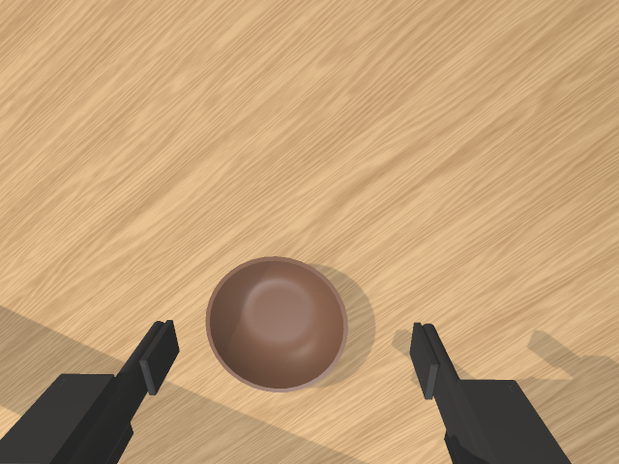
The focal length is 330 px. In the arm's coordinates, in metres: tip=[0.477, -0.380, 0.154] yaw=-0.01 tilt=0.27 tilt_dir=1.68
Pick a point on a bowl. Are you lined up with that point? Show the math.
Bowl: pixel (277, 324)
Where the gripper would land: (309, 269)
Offset right in the image ≈ -0.026 m
Offset up in the image ≈ -0.047 m
Image right, in the arm's axes = (cos(yaw), sin(yaw)) = (cos(-0.01), sin(-0.01)) = (1.000, -0.010)
Image up, in the arm's axes = (-sin(yaw), cos(yaw)) = (0.010, 1.000)
Move = offset right × image right + offset up × image up = -0.026 × (1.000, -0.010) + (-0.047) × (0.010, 1.000) = (-0.026, -0.047) m
Goal = tip + move = (0.477, -0.380) + (-0.026, -0.047) = (0.451, -0.427) m
Distance to move = √((-0.026)² + (-0.047)²) = 0.054 m
Lined up (within 0.02 m)? 0.054 ≥ 0.02, so no
